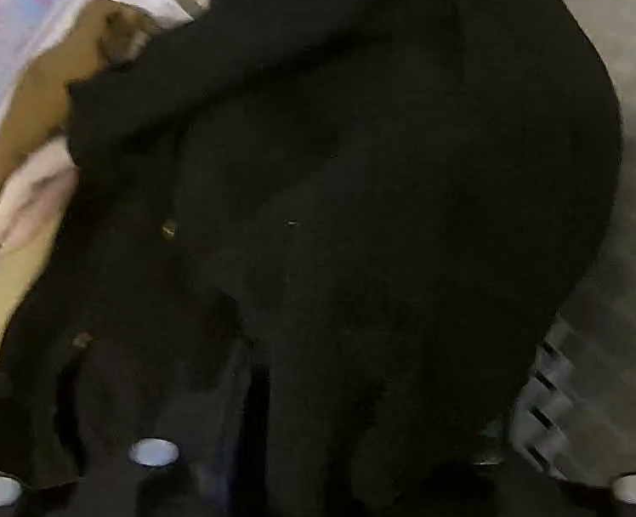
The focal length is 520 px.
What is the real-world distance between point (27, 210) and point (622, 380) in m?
0.577

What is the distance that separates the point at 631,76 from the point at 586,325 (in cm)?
9.1

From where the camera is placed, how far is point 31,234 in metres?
0.547

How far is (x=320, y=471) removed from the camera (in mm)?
90

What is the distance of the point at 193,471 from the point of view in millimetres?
83

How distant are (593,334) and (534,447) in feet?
0.112

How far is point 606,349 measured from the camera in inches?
4.82

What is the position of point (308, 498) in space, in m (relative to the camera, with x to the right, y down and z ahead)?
(-0.002, 0.043, 0.088)

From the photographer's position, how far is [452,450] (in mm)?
87

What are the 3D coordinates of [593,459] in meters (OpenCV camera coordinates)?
(0.068, 0.051, 0.111)

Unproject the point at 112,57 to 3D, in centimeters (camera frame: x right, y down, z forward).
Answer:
(-20.4, -19.7, 46.5)

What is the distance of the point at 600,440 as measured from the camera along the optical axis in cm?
11.2

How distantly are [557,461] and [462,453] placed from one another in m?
0.051

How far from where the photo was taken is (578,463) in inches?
4.46

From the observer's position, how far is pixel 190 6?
546mm

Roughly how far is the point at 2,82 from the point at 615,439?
888mm

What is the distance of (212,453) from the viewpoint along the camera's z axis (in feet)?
0.282
